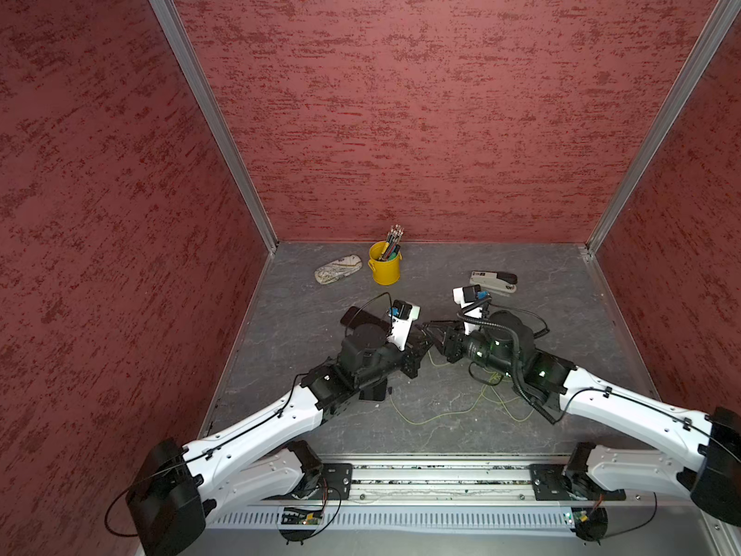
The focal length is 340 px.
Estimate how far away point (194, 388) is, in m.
0.852
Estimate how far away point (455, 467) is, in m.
0.791
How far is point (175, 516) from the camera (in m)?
0.385
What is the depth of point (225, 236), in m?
0.974
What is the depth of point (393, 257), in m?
1.039
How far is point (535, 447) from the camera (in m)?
0.815
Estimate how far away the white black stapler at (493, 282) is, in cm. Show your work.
Endpoints: (469, 280), (517, 283)
Physical size ≈ 15.3 cm
Size in the image = sqrt((517 - 469)^2 + (283 - 280)^2) = 48 px
Depth = focal length * physical size / size in the image = 340 * 15.3 / 48 = 108.4 cm
